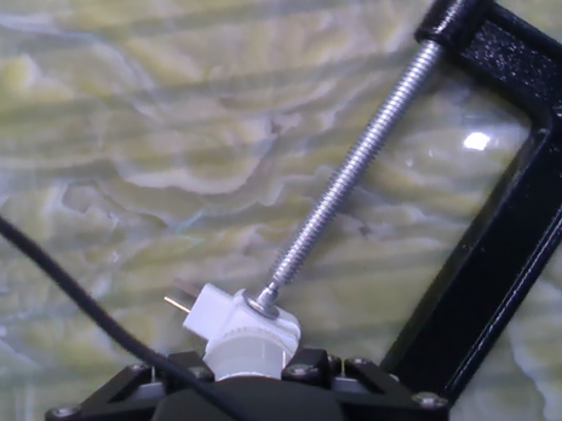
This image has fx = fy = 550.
Prompt: The C-clamp at pixel column 516, row 218 from the white socket at pixel column 229, row 319, distance? Use cm.
Response: 16.8 cm.

Prompt: From the camera, how far is the C-clamp at pixel column 516, row 218? Use cm.
Response: 30.9 cm.

Prompt: What distance separates point column 365, row 335 from the camera? Use cm.
Response: 32.8 cm.

Prompt: The white socket at pixel column 229, row 319 — depth? Use cm.
Response: 29.9 cm.

Prompt: What's the distance to point column 72, row 310 from the camera position? Use cm.
Response: 32.5 cm.

Prompt: Could you tell me how far apart point column 72, row 310 and point column 546, row 259 really are? Use cm.
Response: 27.5 cm.

Prompt: What's the as-the-crow-flies distance from point column 356, row 126 to point column 365, row 335? Use cm.
Response: 12.4 cm.

